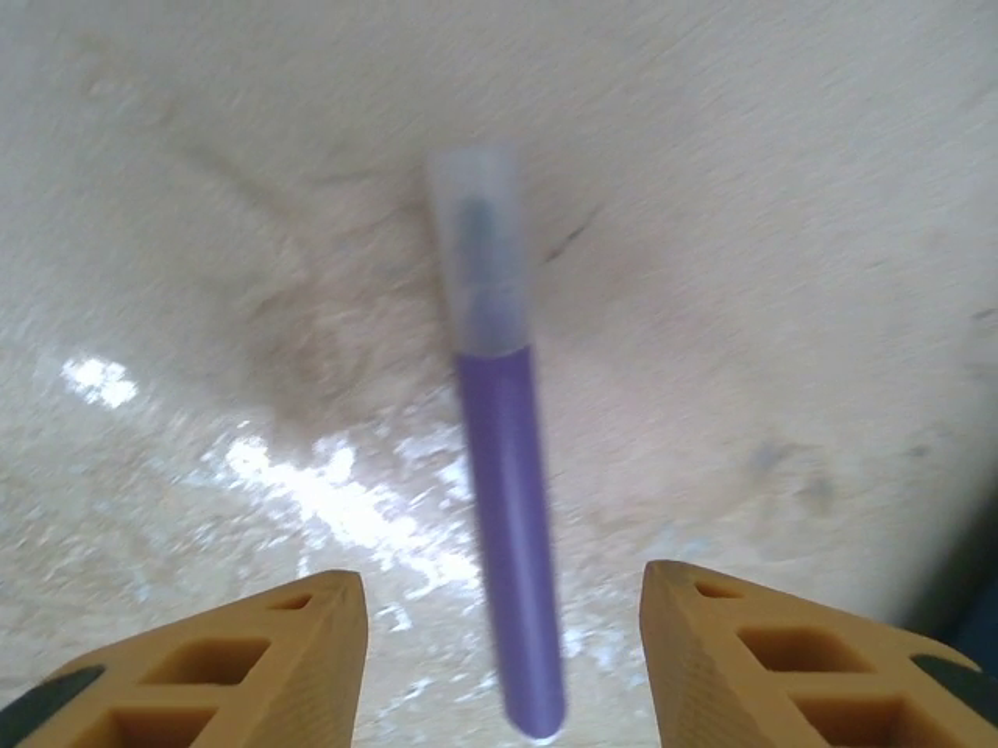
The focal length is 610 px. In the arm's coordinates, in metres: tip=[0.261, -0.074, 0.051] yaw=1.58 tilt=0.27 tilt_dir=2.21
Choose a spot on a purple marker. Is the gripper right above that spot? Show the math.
Purple marker: pixel (507, 513)
Spot straight below the gripper: (457, 478)
Offset right in the image ≈ 0.009 m
Offset up in the image ≈ -0.005 m
Image right, in the arm's axes = (cos(yaw), sin(yaw)) = (cos(1.58), sin(1.58)) = (-0.009, 1.000)
Image up, in the arm's axes = (-sin(yaw), cos(yaw)) = (-1.000, -0.009)
Move = offset right × image right + offset up × image up = 0.009 × (-0.009, 1.000) + (-0.005) × (-1.000, -0.009) = (0.005, 0.009) m
New position = tip + move = (0.261, -0.074) + (0.005, 0.009) = (0.266, -0.065) m
Distance to move = √(0.005² + 0.009²) = 0.010 m
Lined up (within 0.02 m)? 0.010 < 0.02, so yes
